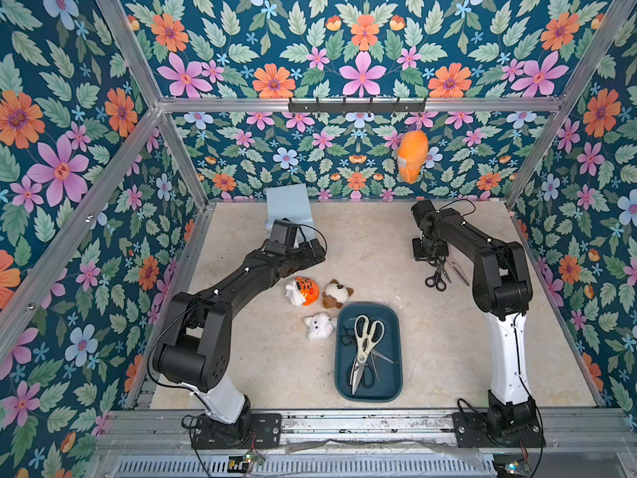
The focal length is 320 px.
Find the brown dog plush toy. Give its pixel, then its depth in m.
(335, 295), 0.942 m
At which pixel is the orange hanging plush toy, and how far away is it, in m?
(413, 146), 0.985 m
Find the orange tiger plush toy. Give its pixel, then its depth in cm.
(302, 292), 92.6 cm
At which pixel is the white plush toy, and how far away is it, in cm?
(321, 326), 87.9 cm
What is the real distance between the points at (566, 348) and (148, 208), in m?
1.26
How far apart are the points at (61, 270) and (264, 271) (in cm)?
38.2
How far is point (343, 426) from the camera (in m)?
0.77
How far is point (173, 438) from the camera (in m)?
0.74
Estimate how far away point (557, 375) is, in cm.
84.2
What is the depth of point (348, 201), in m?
1.25
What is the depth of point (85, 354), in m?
0.72
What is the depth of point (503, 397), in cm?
65.1
